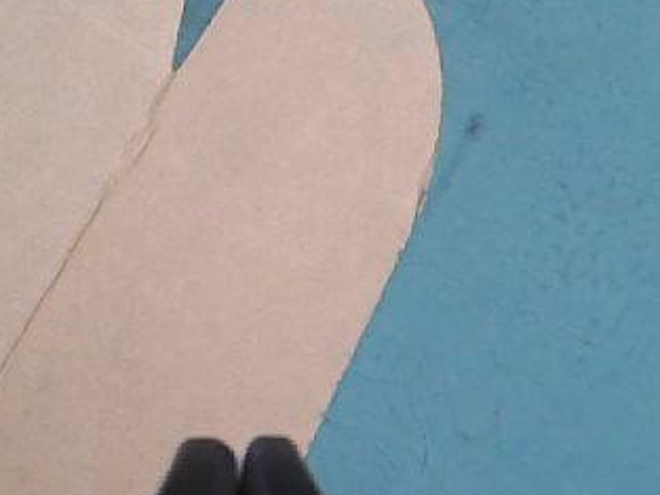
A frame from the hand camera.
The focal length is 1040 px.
For this image, determine the depth of the surface at [304, 333]. around 34.8 cm
The surface at [165, 91] — depth? around 35.4 cm
Can you tell how far the surface at [66, 481] is from the camera? around 31.3 cm
i need the depth for the surface at [564, 474] around 36.2 cm
Along the viewing direction, how far away is the surface at [302, 175]? around 36.1 cm
If you stretched a string from the surface at [397, 97] straight to the surface at [564, 474], how long would it be? around 14.2 cm
